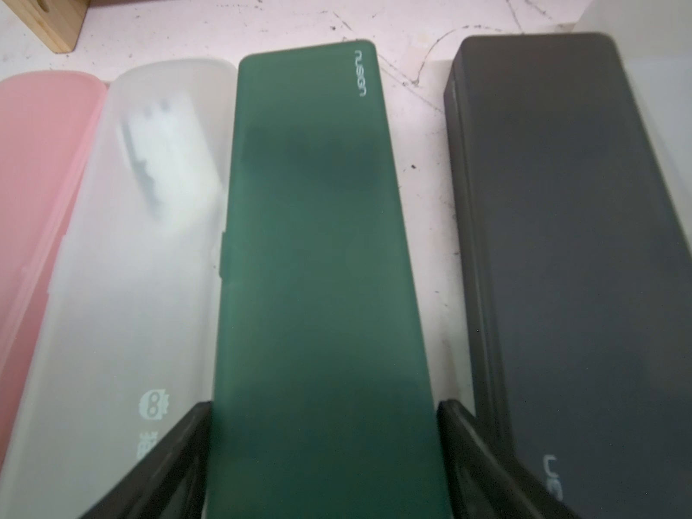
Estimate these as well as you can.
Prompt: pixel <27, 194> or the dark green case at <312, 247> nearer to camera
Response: Of pixel <27, 194> and the dark green case at <312, 247>, the camera is closer to the dark green case at <312, 247>.

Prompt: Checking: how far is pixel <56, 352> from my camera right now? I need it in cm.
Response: The distance between the lens and pixel <56, 352> is 12.3 cm.

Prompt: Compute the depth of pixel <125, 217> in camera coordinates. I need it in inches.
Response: Seen from the camera, pixel <125, 217> lies at a depth of 5.2 in.

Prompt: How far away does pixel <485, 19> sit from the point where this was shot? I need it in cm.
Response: Measured from the camera, pixel <485, 19> is 18.1 cm away.

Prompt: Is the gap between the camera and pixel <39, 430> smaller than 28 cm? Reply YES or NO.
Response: YES

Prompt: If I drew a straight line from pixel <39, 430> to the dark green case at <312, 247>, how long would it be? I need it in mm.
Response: The 3D distance between pixel <39, 430> and the dark green case at <312, 247> comes to 135 mm.

